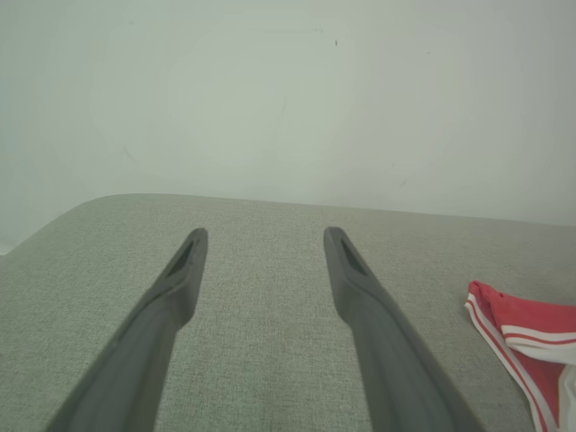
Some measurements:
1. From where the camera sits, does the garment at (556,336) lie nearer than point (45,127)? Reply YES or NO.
YES
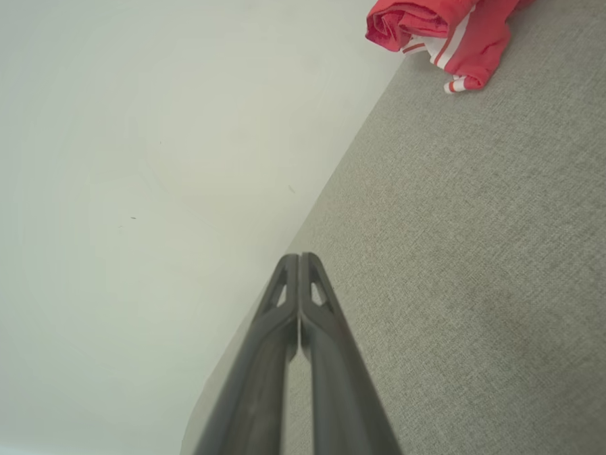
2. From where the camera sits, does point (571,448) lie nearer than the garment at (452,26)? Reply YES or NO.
YES
